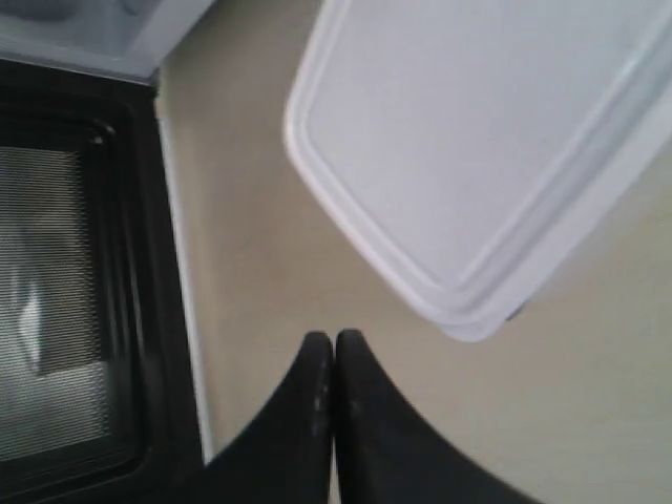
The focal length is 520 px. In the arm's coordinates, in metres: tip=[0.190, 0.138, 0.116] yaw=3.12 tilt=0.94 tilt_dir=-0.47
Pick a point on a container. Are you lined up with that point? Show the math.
Container: at (473, 138)
Where the gripper would land if lowered vertically: (490, 335)
Gap right in the image ≈ -0.006 m
Gap up in the image ≈ 0.062 m
Image right, in the arm's axes = (cos(yaw), sin(yaw)) = (cos(3.12), sin(3.12)) = (-1.000, 0.022)
Image up, in the arm's axes = (-sin(yaw), cos(yaw)) = (-0.022, -1.000)
Move = gap right · image right + gap up · image up = -0.006 · (-1.000, 0.022) + 0.062 · (-0.022, -1.000) = (0.005, -0.062) m
New position = tip + move = (0.190, 0.138) + (0.005, -0.062) = (0.195, 0.076) m
Length of the move = √(0.005² + (-0.062)²) = 0.062 m
Lined up (within 0.02 m)? 0.062 ≥ 0.02, so no
